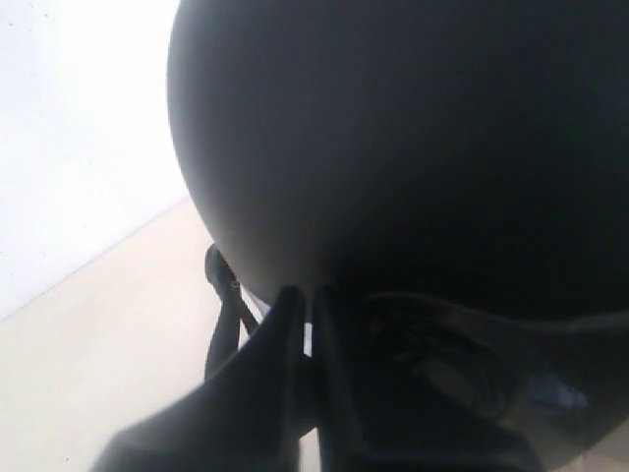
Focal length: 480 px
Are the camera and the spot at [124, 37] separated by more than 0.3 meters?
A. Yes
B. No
A
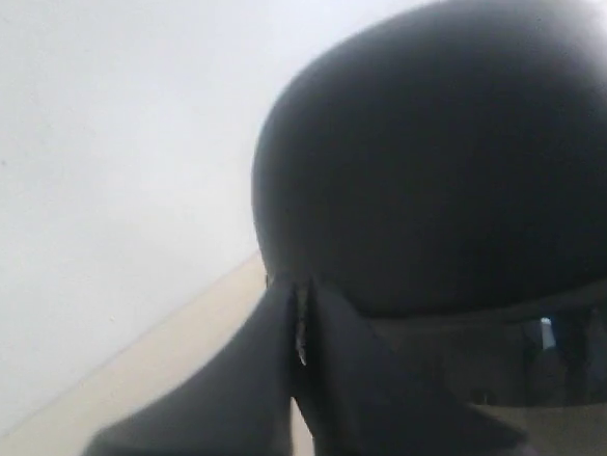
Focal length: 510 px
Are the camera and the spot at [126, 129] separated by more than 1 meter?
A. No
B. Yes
A
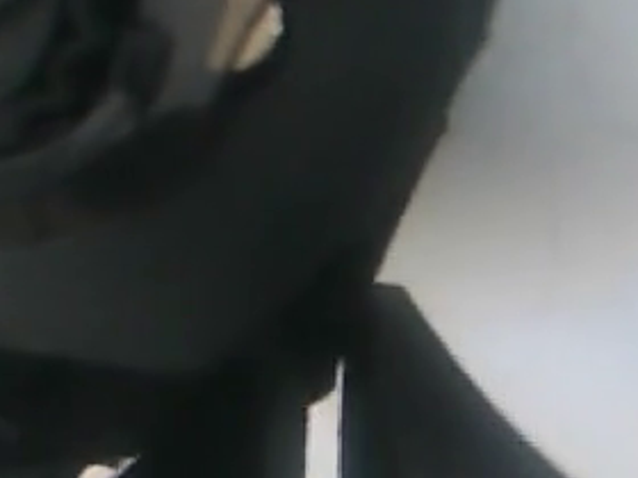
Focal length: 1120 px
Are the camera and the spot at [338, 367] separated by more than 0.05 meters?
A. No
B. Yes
B
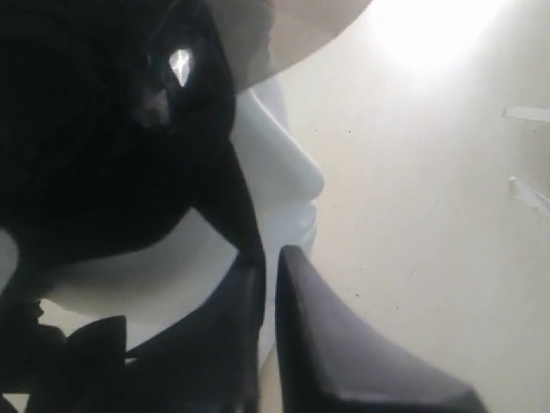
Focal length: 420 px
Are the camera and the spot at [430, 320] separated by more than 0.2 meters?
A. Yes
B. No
A
